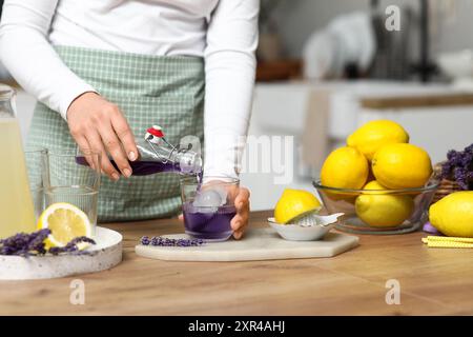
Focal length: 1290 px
I'd like to know the width of the glass bowl of lemons located at (378, 180). Answer in a sentence.
The width of the glass bowl of lemons located at (378, 180) is 17 cm.

Quick one: depth of the glass bowl of lemons located at (378, 180)? Answer in a sentence.
The camera is separated from the glass bowl of lemons located at (378, 180) by 189 cm.

What does the purple lavender bunch located at (170, 241) measure lengthwise? Answer in a sentence.
The estimated length of the purple lavender bunch located at (170, 241) is 9 cm.

What would a ruler say the whole lemon located at (376, 136) is, lengthwise? Answer in a sentence.
Taking its longest dimension, the whole lemon located at (376, 136) measures about 9 cm.

